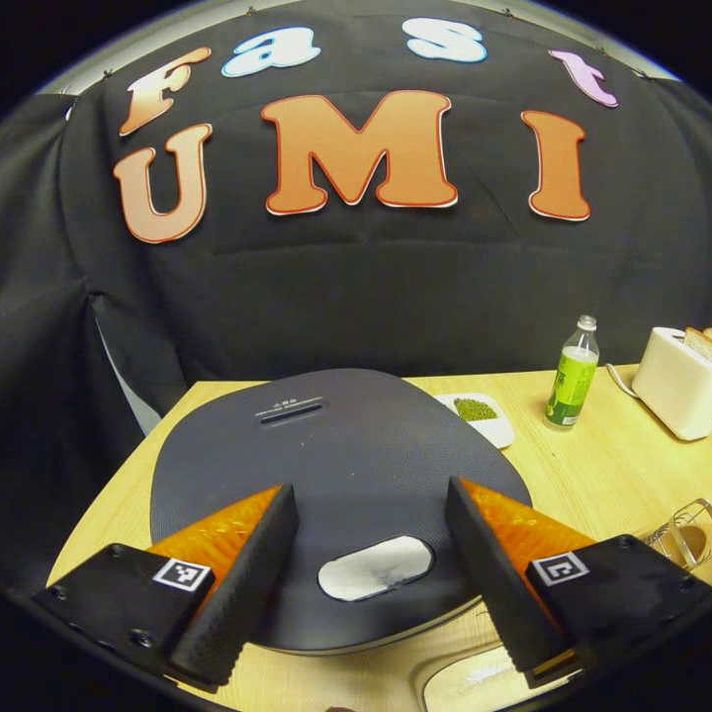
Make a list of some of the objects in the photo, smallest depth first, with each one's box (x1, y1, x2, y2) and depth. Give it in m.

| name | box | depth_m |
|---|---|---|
| white oval object | [317, 535, 433, 602] | 0.119 |
| dark gray board | [150, 369, 531, 653] | 0.187 |
| green plastic bottle | [546, 315, 599, 426] | 0.375 |
| orange letter | [262, 91, 457, 216] | 0.421 |
| white plate | [434, 393, 515, 449] | 0.442 |
| green food | [454, 399, 498, 421] | 0.502 |
| orange letter | [113, 124, 212, 243] | 0.555 |

